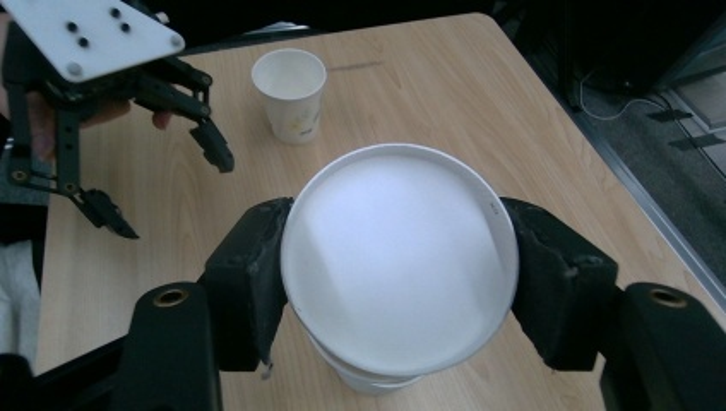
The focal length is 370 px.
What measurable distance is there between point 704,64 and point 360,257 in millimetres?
1871

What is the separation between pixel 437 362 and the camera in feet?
0.25

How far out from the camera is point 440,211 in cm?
8.6

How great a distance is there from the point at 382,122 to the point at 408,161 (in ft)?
1.21

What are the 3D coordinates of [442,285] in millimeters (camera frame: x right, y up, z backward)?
(18, -18, -82)

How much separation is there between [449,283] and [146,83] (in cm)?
24.4

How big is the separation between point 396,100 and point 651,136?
1264mm

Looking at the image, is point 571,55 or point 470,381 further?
point 571,55

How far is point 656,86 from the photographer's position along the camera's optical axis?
4.256ft

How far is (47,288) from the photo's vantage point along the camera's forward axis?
327 millimetres

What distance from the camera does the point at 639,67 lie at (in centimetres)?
127.6

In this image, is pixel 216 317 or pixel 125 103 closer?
pixel 216 317

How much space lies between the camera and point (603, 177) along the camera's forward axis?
42.6 cm

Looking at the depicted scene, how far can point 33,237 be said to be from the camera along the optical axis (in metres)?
0.37

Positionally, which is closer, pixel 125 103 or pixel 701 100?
pixel 125 103

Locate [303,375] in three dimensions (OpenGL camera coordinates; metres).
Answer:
(-0.048, -0.141, -0.305)

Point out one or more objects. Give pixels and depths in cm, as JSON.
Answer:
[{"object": "white cup", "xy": [398, 257], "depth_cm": 8.4}]

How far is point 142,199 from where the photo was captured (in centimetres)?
37.5
